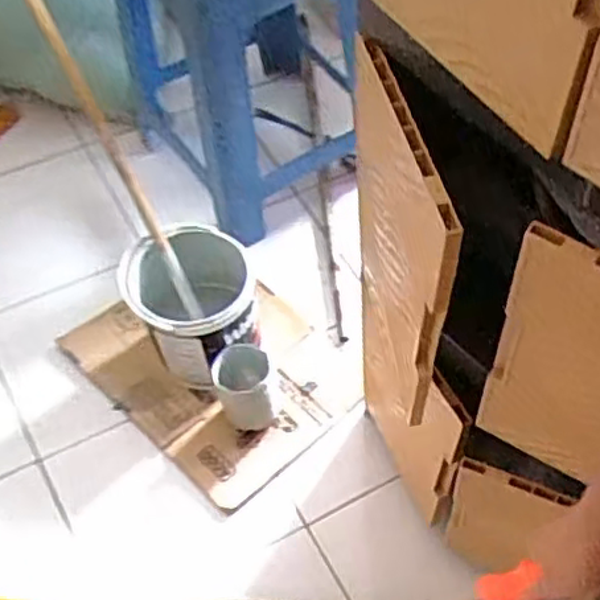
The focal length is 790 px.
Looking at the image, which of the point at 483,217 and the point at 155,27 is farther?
the point at 155,27

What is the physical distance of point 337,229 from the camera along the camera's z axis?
1.483 meters

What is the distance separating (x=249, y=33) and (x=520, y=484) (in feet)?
2.895

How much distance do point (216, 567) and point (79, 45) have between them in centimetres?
111.4

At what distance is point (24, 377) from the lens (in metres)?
1.308

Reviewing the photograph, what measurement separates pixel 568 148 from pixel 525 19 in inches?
7.13

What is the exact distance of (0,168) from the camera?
1.681 meters

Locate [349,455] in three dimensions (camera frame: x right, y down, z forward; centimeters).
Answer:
(7.7, 24.1, 121.3)

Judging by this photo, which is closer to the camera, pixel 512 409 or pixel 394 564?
pixel 512 409

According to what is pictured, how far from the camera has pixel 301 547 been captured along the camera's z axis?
1.140 metres

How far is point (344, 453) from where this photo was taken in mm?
1215

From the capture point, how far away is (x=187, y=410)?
4.134ft

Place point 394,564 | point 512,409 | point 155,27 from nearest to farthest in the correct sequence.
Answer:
point 512,409
point 394,564
point 155,27

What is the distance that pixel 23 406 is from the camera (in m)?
1.280

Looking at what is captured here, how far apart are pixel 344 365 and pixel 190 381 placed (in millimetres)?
239

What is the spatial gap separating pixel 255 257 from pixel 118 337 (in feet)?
0.883

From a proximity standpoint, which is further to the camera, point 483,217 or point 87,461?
point 87,461

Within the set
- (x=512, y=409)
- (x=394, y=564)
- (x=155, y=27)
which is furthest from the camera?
(x=155, y=27)

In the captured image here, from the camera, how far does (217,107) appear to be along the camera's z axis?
132.0cm

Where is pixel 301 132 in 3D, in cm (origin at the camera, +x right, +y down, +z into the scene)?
(1.4, -30.2, 156.7)

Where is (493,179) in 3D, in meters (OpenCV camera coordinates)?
(0.188, -0.114, 0.770)

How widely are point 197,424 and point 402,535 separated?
35.8cm

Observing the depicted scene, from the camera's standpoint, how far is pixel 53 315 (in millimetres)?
1458
